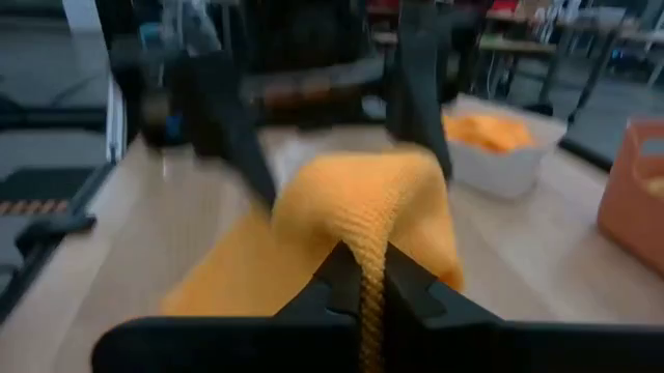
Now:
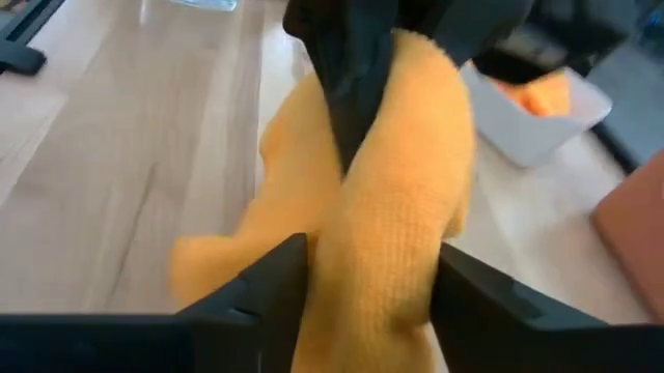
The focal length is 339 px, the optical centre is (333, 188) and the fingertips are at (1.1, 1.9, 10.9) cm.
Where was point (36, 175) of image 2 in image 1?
[92, 304]
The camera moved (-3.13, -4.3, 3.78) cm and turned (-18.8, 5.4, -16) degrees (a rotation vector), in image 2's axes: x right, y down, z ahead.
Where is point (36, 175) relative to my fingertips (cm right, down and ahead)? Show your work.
Same point in image 1: (92, 304)
Lens distortion: small
With the camera's turn undone = (92, 304) rotated by (18.8, -5.4, 16) degrees = (39, 116)
Parallax in y = 116 - 175 = -59 px
Pixels from centre = 116 - 188 = -72 px
Depth = (focal length * move down - pixels from centre * move ahead) / parallax = (339 * (-4.3) - (-72) * 3.78) / (-59) = (-1457.7 - (-272.16)) / (-59) = -1185.54 / (-59) = 20.1 cm
Right of the camera ≈ -17.9 cm
Down from the camera ≈ -0.8 cm
Offset = (right, down, depth) - fingertips = (-17.9, -0.8, 20.1) - (1.1, 1.9, 10.9) = (-19.0, -2.7, 9.2) cm
Between the fingers? no
